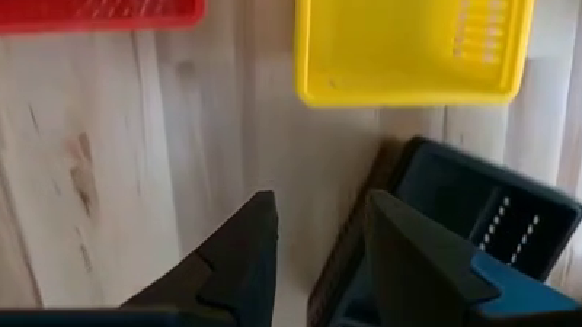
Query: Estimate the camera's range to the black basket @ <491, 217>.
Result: 32.1 cm.
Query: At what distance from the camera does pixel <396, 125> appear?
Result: 30.7 cm.
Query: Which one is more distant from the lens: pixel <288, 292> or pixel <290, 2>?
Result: Pixel <288, 292>.
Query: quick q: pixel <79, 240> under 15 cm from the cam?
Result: Nope.
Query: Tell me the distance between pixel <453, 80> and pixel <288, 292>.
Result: 17.9 cm.
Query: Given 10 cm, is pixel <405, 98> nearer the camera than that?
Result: Nope.
